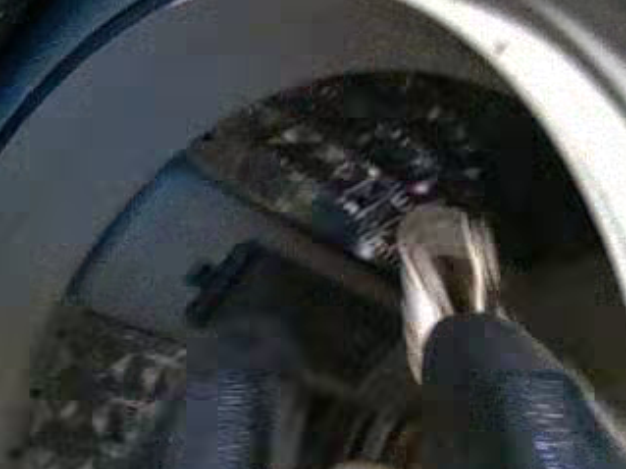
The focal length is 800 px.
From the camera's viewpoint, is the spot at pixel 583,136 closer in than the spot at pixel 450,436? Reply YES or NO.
NO
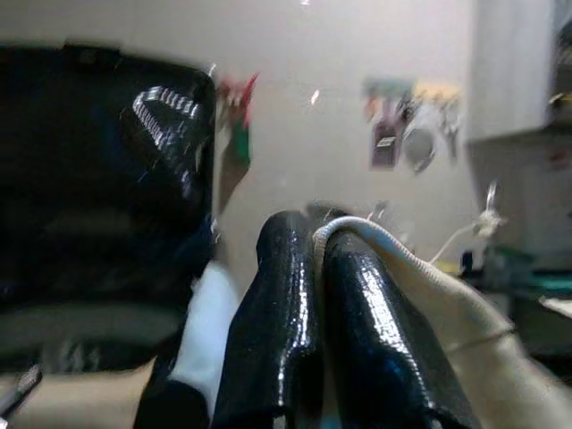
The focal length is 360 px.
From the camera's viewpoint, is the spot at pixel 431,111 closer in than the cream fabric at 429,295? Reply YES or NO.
NO
